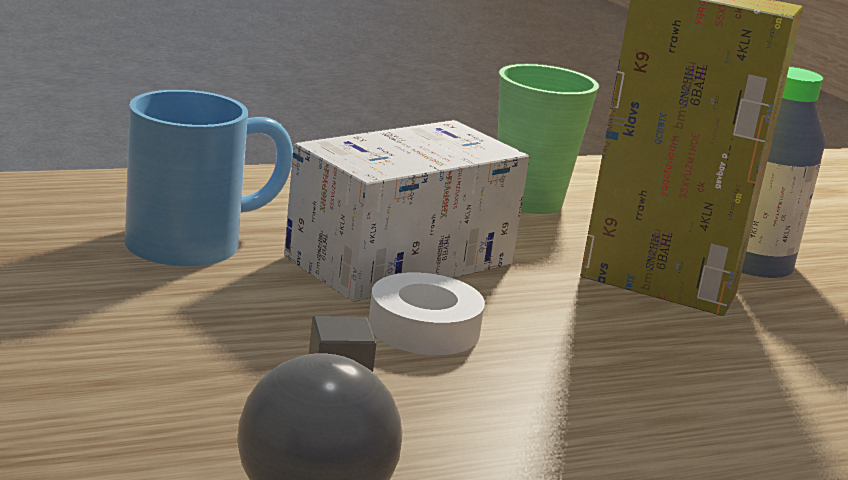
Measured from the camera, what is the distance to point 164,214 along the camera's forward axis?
2.426 ft

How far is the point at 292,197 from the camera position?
2.504 feet

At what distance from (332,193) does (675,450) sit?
0.235 meters

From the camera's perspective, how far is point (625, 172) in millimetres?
773

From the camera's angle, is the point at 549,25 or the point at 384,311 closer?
the point at 384,311

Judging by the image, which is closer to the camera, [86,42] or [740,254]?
[740,254]

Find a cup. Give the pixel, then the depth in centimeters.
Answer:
(545, 127), 86.4 centimeters

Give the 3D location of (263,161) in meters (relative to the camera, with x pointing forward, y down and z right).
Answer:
(2.757, -0.163, -0.333)

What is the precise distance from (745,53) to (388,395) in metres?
0.315

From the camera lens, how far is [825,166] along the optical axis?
1.073 meters

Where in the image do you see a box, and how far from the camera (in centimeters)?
[688,146], 75.4 centimeters

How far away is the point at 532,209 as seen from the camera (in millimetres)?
894

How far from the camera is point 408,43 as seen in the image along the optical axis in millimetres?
3797

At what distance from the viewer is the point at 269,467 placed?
0.513 meters

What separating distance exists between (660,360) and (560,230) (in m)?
0.177

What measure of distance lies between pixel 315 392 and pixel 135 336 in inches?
7.35

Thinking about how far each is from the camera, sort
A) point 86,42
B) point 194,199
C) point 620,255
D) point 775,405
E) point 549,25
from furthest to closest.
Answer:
point 549,25, point 86,42, point 620,255, point 194,199, point 775,405

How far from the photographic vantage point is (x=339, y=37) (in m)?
3.766

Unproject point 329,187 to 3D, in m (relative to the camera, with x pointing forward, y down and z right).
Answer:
(0.734, -0.029, -0.052)
